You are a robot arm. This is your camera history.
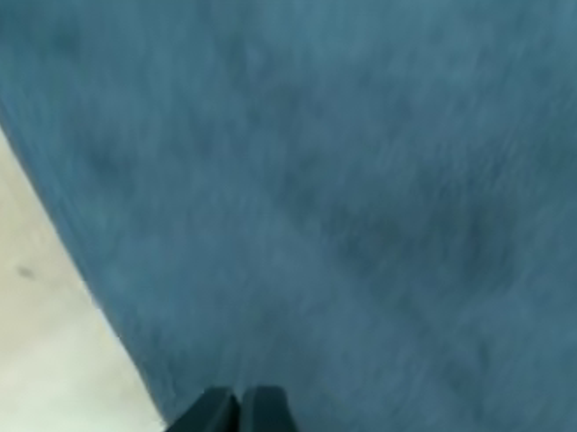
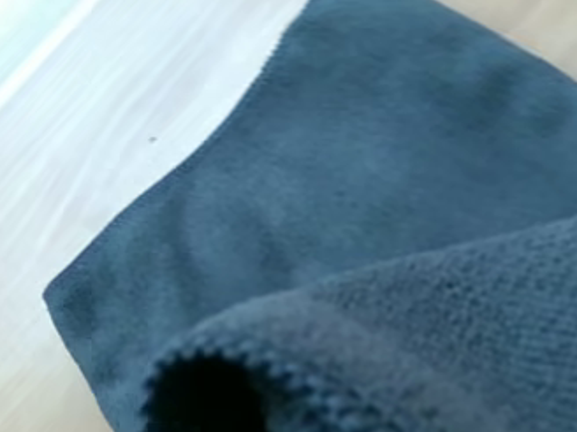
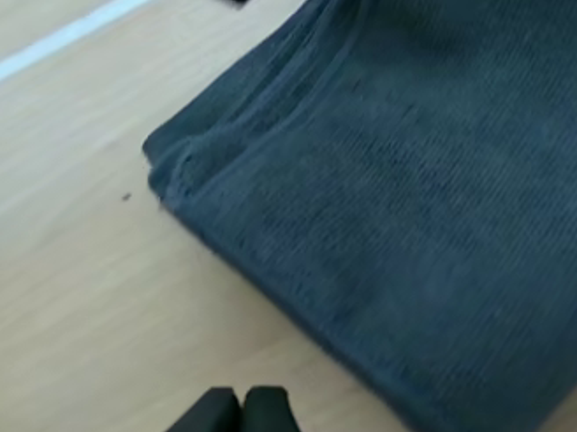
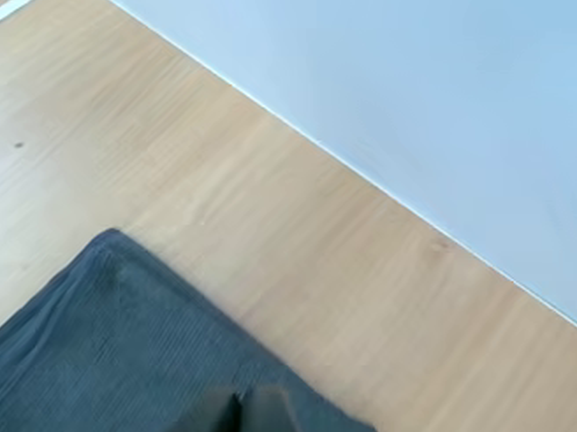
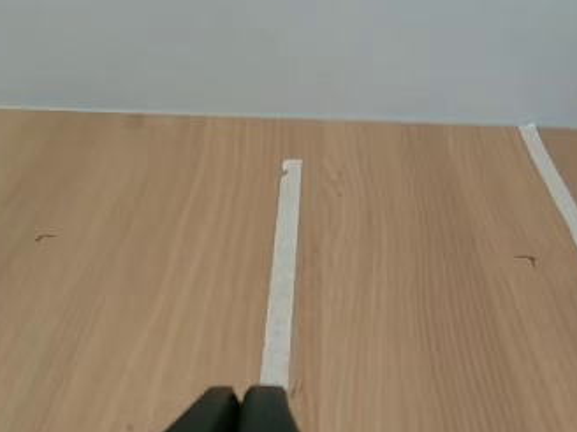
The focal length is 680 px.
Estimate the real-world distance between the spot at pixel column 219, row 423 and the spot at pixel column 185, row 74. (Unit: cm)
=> 39.6
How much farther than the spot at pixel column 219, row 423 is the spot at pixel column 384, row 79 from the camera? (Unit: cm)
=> 36.5
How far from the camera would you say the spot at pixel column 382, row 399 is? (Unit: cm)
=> 27.6
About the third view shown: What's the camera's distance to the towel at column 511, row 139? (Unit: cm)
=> 23.8
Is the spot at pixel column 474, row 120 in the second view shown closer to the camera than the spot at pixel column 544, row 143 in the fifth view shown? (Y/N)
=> Y
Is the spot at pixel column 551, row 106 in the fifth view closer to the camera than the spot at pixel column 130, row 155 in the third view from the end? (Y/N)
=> N
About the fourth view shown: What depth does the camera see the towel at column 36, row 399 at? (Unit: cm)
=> 33.1
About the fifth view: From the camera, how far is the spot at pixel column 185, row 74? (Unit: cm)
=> 46.9
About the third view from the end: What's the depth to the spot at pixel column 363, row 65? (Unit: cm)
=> 26.3
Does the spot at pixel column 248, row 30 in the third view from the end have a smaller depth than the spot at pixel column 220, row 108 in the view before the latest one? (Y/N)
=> Y
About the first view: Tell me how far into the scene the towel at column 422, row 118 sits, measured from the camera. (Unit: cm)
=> 17.5
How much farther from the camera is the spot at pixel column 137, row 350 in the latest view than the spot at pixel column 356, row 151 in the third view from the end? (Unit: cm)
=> 4.9
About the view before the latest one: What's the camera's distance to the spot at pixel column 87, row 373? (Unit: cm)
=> 33.8
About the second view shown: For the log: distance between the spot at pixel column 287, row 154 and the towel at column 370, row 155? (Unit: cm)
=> 3.3
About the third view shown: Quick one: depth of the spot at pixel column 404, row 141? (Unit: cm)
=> 24.8
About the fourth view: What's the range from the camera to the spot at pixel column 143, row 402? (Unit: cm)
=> 33.0
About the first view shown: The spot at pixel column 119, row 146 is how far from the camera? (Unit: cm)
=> 17.9
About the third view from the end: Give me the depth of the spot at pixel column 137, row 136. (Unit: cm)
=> 31.4
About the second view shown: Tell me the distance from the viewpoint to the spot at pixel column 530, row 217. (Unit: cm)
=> 20.2
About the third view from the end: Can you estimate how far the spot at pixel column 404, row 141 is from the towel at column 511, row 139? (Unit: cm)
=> 3.8
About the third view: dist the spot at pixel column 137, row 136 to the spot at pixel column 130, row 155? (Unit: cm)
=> 1.0
